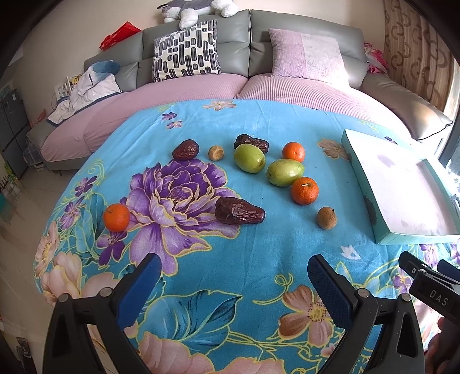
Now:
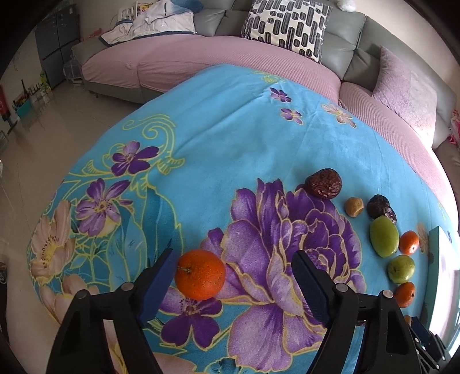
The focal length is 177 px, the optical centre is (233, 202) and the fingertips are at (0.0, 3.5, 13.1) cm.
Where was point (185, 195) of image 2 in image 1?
[108, 189]
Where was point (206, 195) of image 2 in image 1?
[118, 184]
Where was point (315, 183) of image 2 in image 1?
[175, 152]
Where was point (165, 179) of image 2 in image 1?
[99, 187]
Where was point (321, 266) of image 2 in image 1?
[185, 193]
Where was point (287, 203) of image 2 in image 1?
[161, 171]
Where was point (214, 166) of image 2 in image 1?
[122, 170]
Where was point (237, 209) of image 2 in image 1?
[133, 184]
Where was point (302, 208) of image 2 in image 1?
[171, 169]
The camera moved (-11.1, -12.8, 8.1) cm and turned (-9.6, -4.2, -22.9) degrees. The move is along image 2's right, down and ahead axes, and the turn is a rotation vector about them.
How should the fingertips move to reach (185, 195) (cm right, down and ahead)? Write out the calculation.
Same point in image 1: (108, 189)
Lens distortion: too large to triangulate
Estimated depth: about 15.6 cm
Right of the camera = (x - centre x) * depth / focal length = (185 - 233) * 15.6 / 177 = -4.2 cm
Down from the camera = (y - centre y) * depth / focal length = (195 - 202) * 15.6 / 177 = -0.6 cm
Offset = (right, down, depth) - fingertips = (-4.2, -0.6, 15.6) - (0.0, 3.5, 13.1) = (-4.2, -4.1, 2.5) cm
Would closing now pinch that exact spot? no
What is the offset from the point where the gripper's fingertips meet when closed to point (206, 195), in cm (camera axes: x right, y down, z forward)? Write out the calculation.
Same point in image 1: (118, 184)
Lens distortion: too large to triangulate
Estimated depth: about 16.0 cm
Right of the camera = (x - centre x) * depth / focal length = (206 - 233) * 16.0 / 177 = -2.4 cm
Down from the camera = (y - centre y) * depth / focal length = (195 - 202) * 16.0 / 177 = -0.6 cm
Offset = (right, down, depth) - fingertips = (-2.4, -0.6, 16.0) - (0.0, 3.5, 13.1) = (-2.4, -4.1, 2.9) cm
Would closing now pinch that exact spot? no
